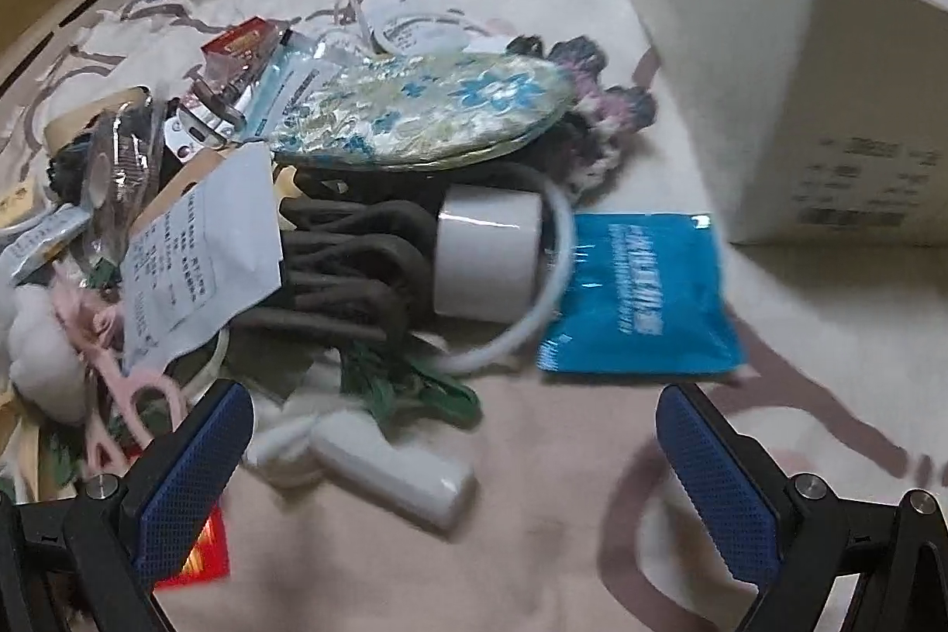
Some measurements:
<question>In a left-right flipped copy of this picture, which side would the blue packet near <639, 306> be on relative to the tape roll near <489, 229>, left or right?
(a) left
(b) right</question>
<answer>(a)</answer>
<question>From the viewpoint of someone standing in front of the camera but facing away from the lens, on which side, right or left, does the blue packet near <639, 306> sit relative to the tape roll?
(a) left
(b) right</question>
<answer>(b)</answer>
